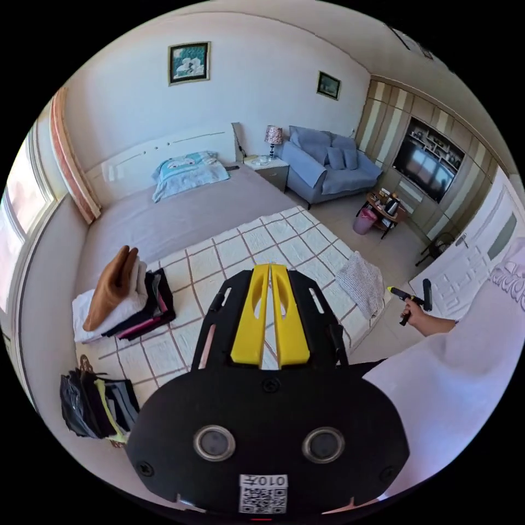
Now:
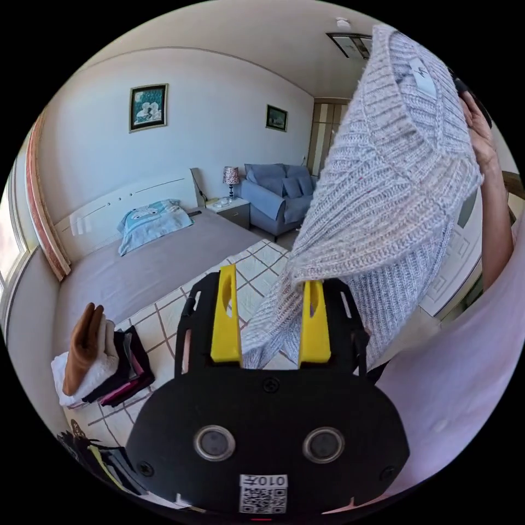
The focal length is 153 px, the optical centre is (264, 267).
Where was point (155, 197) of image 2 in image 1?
[193, 148]
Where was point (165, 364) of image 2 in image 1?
[188, 305]
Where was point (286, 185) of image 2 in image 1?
[329, 154]
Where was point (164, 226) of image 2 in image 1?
[200, 177]
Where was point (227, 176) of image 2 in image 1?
[269, 135]
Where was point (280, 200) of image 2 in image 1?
[321, 169]
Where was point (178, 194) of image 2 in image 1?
[216, 147]
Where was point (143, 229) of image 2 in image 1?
[178, 178]
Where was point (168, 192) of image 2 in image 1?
[206, 144]
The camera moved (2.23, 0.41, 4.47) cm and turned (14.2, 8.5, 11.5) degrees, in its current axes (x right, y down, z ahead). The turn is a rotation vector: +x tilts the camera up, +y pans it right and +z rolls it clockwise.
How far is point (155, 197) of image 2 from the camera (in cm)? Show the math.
Same point in image 1: (193, 148)
Lens distortion: too large to triangulate
Estimated depth ≈ 140.7 cm
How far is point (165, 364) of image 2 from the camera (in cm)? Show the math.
Same point in image 1: (188, 305)
Lens distortion: too large to triangulate
Estimated depth ≈ 47.8 cm
